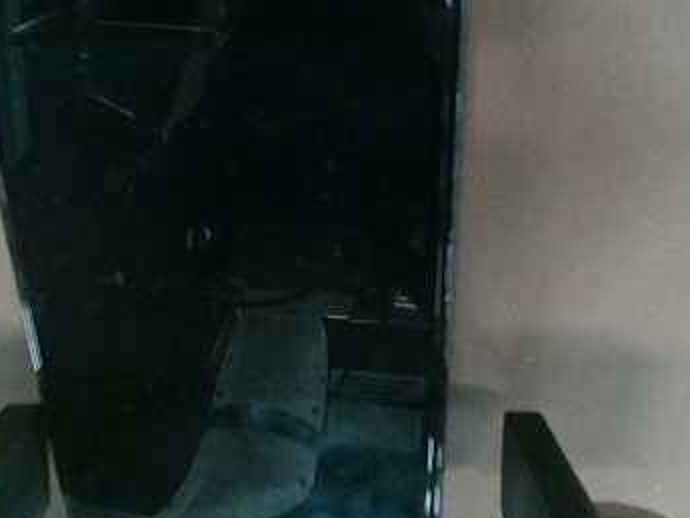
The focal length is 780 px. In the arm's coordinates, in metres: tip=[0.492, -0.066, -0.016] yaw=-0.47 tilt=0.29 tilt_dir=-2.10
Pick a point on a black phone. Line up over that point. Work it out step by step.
Black phone: at (229, 263)
Where the gripper would land: (282, 428)
Error right in the picture ≈ -0.005 m
Error up in the picture ≈ 0.055 m
Picture right, in the arm's axes = (cos(yaw), sin(yaw)) = (cos(-0.47), sin(-0.47)) = (0.892, -0.453)
Picture up, in the arm's axes = (-sin(yaw), cos(yaw)) = (0.453, 0.892)
Move = error right · picture right + error up · picture up = -0.005 · (0.892, -0.453) + 0.055 · (0.453, 0.892) = (0.020, 0.051) m
Goal = tip + move = (0.492, -0.066) + (0.020, 0.051) = (0.512, -0.015) m
Distance to move = √(0.020² + 0.051²) = 0.055 m
Already lined up (within 0.02 m)? 0.055 ≥ 0.02, so no
